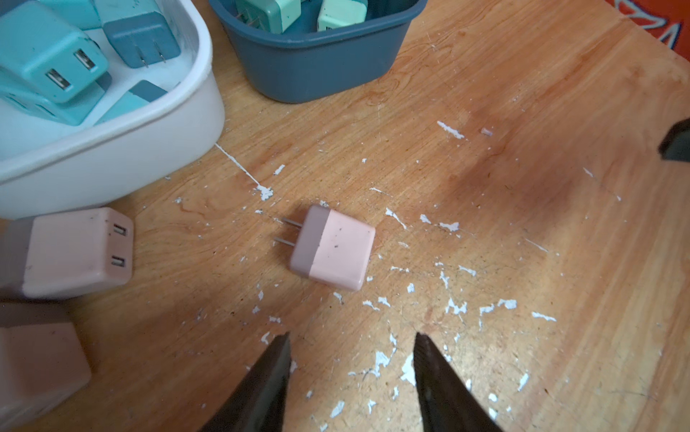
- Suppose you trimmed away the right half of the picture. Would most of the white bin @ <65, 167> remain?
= yes
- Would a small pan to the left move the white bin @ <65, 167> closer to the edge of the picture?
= no
